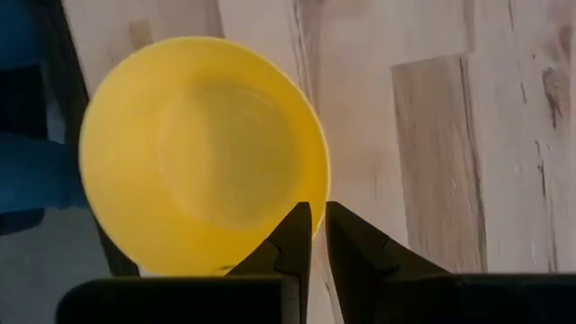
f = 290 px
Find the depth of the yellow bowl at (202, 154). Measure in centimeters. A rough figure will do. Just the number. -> 18
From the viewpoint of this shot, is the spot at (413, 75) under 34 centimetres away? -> Yes
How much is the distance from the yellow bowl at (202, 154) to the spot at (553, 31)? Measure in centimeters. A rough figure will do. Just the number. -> 20
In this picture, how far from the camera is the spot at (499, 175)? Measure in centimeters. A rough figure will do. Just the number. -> 16
